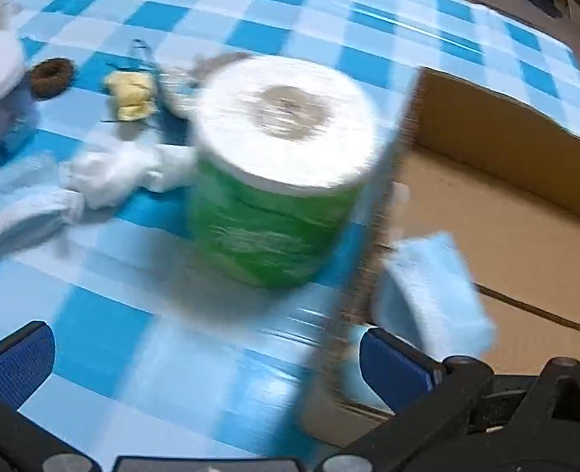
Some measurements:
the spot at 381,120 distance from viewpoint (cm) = 41
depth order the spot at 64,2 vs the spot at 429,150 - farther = spot at 64,2
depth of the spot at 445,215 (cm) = 34
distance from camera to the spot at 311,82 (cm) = 26
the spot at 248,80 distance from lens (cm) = 25
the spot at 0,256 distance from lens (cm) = 27
